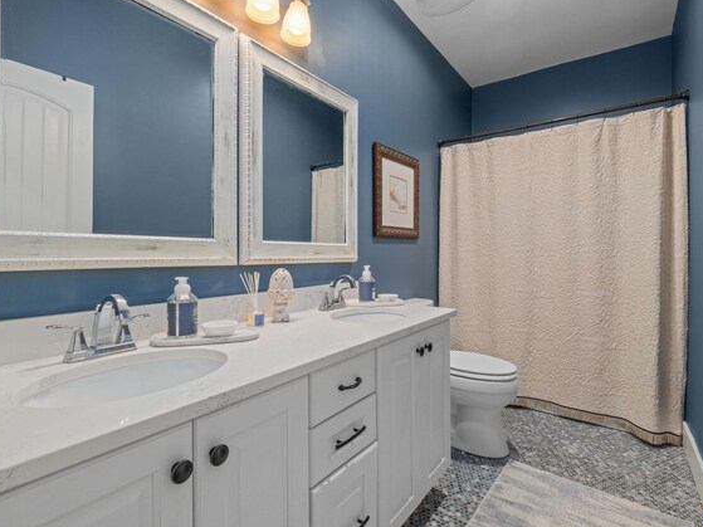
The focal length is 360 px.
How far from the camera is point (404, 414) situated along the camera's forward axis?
125cm

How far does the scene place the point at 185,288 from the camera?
1.02 m

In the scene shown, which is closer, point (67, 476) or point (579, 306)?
point (67, 476)

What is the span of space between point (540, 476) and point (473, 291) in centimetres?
121

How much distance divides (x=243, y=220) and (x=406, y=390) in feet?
2.73

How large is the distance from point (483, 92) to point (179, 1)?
2.73 meters

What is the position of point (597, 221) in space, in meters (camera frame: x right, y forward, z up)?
(1.49, 2.20, 0.25)

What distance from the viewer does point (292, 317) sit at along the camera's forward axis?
140cm

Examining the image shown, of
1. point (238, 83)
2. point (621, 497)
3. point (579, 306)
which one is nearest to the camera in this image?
point (238, 83)

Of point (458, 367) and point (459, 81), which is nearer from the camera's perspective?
point (458, 367)

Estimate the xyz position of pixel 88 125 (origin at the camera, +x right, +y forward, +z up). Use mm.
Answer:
(-695, 953, 366)

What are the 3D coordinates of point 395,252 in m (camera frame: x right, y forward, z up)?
(0.27, 2.22, 0.07)

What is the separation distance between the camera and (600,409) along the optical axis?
2181 mm

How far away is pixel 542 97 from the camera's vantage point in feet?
9.43

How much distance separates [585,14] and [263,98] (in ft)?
7.13

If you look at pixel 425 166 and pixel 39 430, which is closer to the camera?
pixel 39 430

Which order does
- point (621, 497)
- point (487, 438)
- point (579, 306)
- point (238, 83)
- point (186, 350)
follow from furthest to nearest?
point (579, 306)
point (487, 438)
point (621, 497)
point (238, 83)
point (186, 350)

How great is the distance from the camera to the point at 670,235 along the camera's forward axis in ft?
6.60

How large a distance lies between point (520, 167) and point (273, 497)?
2410 millimetres

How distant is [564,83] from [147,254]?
3.14m

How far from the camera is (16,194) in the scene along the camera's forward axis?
2.71ft

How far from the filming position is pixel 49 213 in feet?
2.86

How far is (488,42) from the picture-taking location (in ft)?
8.25
